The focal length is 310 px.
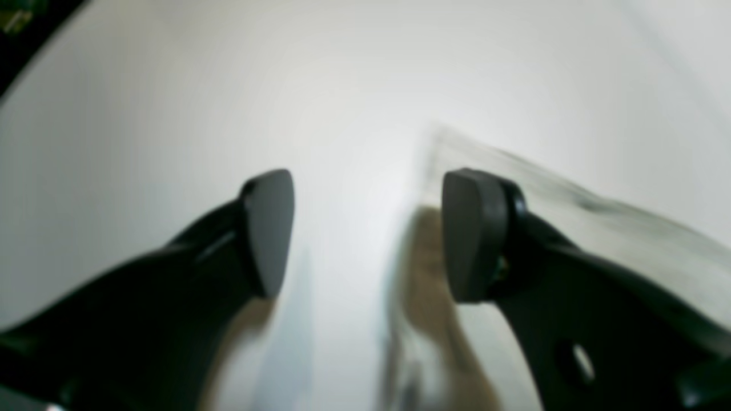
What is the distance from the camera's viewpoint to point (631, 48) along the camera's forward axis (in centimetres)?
17.8

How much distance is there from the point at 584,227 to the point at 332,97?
13.4 centimetres

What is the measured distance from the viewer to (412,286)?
131 millimetres

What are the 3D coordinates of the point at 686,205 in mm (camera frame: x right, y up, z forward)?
(151, 1, 146)

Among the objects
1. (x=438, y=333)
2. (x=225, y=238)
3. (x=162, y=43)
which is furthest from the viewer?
(x=162, y=43)

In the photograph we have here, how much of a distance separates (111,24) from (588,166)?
0.889 feet

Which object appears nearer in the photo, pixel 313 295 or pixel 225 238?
pixel 225 238

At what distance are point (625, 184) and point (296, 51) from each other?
18.2cm

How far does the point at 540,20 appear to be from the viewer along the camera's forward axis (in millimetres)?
182

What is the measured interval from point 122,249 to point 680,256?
247 mm

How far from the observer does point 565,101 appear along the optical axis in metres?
0.164

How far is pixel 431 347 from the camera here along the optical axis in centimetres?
12.3

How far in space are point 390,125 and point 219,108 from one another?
0.288 feet

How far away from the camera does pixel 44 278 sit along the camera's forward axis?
12.8 cm

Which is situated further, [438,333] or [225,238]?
[438,333]

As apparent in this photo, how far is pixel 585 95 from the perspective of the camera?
166mm

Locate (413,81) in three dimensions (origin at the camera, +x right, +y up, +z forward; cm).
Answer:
(2.2, 6.8, 16.6)

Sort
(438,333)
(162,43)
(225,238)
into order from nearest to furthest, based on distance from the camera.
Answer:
(225,238), (438,333), (162,43)

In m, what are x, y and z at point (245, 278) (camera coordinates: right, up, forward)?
(-0.034, -0.019, 0.083)

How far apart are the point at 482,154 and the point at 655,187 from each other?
0.085 metres

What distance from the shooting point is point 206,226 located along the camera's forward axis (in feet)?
0.243

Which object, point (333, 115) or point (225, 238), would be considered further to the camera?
point (333, 115)

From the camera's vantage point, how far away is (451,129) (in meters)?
0.157
